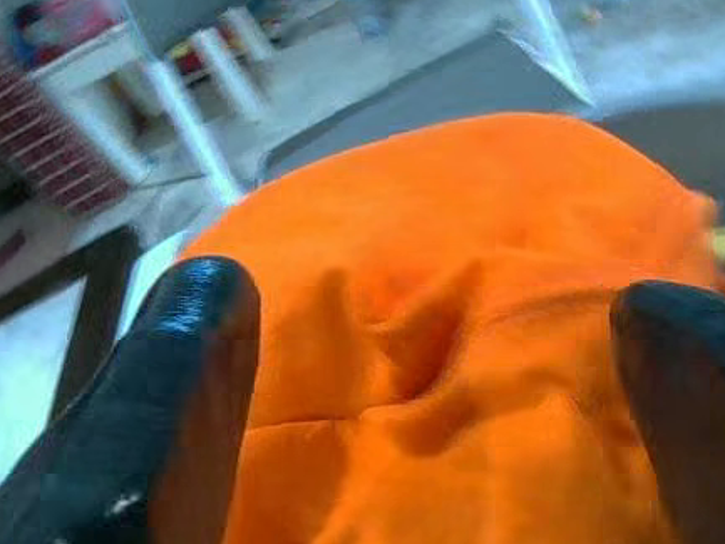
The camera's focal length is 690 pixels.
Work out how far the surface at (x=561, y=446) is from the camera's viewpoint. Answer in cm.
Measured from the camera, the surface at (x=561, y=446) is 10.8 cm away.
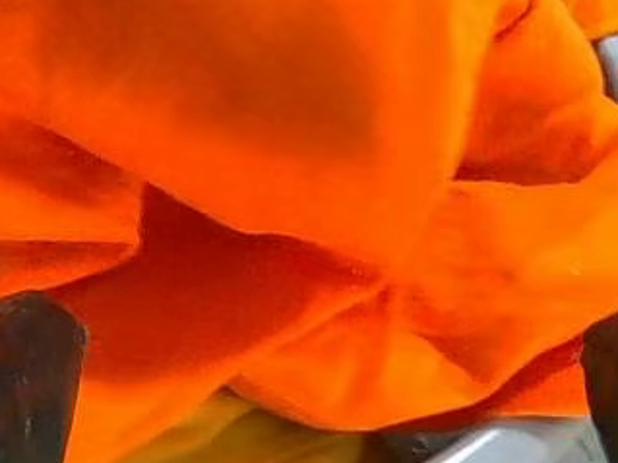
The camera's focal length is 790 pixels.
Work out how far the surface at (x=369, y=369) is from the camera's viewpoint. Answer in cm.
Measured from the camera, the surface at (x=369, y=369) is 15.3 cm away.
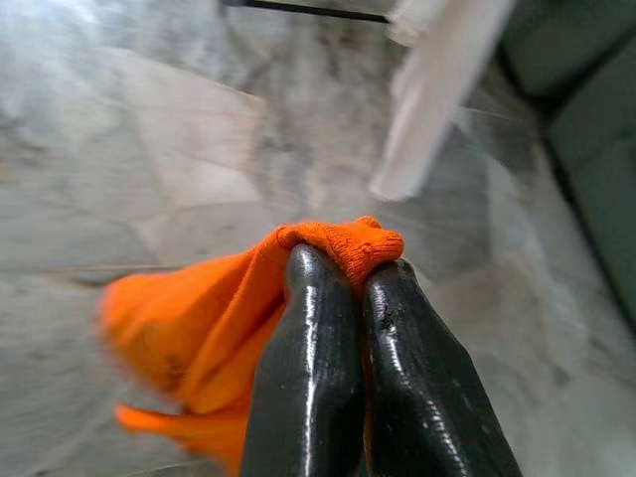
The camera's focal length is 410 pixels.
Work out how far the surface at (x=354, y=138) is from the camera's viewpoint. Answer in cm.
Measured from the camera, the surface at (x=354, y=138) is 93.8 cm away.
